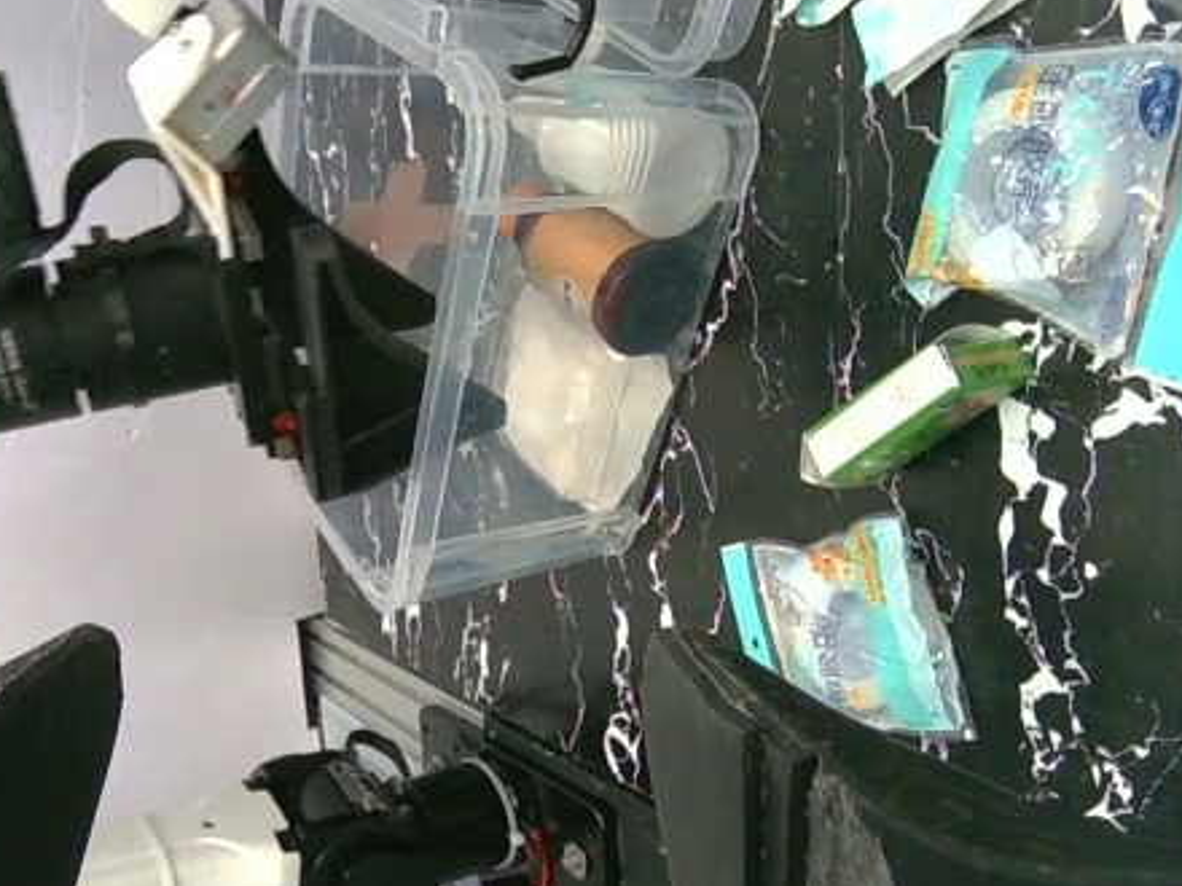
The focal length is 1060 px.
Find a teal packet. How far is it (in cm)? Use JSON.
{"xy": [1108, 173], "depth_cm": 25.8}
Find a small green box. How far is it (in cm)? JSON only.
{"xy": [976, 366], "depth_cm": 29.1}
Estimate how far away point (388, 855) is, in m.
0.534
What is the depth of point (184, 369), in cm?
37.5
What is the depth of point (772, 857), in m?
0.096
